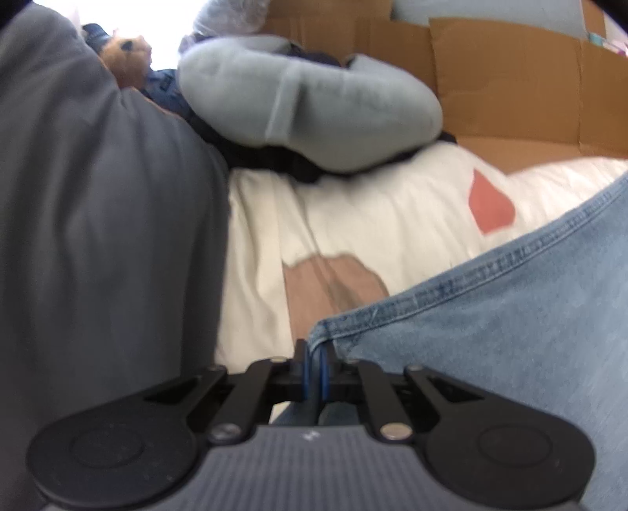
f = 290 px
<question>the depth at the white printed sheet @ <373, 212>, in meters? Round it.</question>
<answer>0.21 meters or so.</answer>
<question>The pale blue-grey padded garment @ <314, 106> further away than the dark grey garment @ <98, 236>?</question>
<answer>Yes.</answer>
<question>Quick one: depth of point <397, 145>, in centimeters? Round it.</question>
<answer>It's roughly 22 centimeters from the lens.</answer>
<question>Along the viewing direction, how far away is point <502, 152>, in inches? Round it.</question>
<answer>I'd say 14 inches.</answer>
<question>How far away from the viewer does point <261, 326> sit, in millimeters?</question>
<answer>Roughly 191 millimeters.</answer>
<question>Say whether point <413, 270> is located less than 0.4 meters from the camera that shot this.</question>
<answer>Yes.</answer>
